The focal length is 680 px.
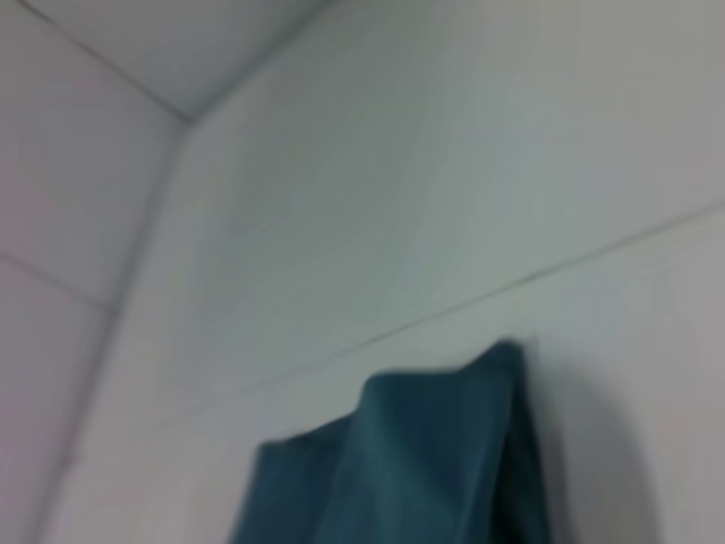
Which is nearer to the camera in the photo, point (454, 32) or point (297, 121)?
point (454, 32)

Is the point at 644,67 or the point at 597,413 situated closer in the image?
the point at 597,413

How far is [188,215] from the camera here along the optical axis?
1007mm

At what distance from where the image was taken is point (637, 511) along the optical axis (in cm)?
30.7

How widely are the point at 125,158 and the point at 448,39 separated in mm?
620

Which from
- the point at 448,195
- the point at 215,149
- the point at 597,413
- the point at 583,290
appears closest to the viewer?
the point at 597,413

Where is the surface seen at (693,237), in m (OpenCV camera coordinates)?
(0.165, -0.019, 0.352)

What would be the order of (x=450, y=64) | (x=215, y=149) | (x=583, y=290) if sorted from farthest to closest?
(x=215, y=149)
(x=450, y=64)
(x=583, y=290)

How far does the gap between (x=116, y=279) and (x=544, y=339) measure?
781 mm

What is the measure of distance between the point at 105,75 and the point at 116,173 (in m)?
0.163

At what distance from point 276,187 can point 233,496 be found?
1.213 ft

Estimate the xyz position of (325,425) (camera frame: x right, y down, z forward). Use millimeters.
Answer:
(-33, 112, 511)

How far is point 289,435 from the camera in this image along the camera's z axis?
0.545m

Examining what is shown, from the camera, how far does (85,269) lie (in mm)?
987

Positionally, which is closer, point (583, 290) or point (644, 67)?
point (583, 290)

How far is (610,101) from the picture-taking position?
0.448 m

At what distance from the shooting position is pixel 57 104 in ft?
3.351

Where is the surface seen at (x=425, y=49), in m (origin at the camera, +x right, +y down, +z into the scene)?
(0.055, -0.224, 0.686)

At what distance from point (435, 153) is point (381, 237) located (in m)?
0.084

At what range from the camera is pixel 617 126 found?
0.432 metres

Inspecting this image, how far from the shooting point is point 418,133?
616mm

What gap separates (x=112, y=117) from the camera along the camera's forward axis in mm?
1081

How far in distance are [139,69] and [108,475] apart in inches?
24.91
